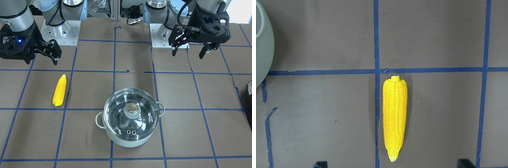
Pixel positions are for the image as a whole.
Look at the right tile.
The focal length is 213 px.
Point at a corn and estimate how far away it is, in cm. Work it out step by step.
Pixel: (395, 118)
Endpoints: (395, 76), (395, 161)
Apparent size = 161 - 76 = 85 px
True size ≈ 19.0 cm
Depth = focal length * true size / apparent size = 213 * 19.0 / 85 = 47.6 cm
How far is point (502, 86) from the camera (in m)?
0.475
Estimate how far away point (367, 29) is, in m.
0.446
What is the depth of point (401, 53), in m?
0.456
